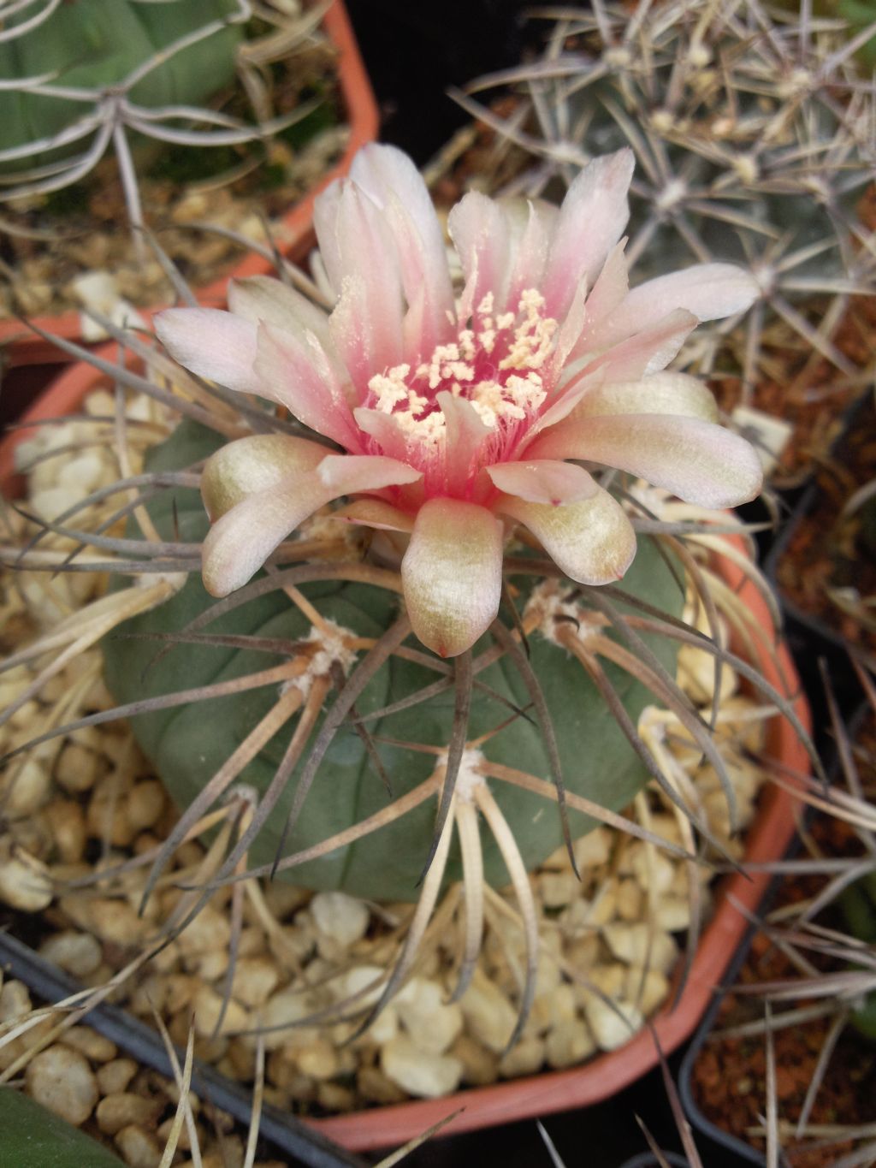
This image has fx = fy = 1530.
How far into the scene is the flower center, counting from the camera (mm)? A rough figure will do.

142

Check the length of the flower center. (Unit: mm) A rough figure will do.

17

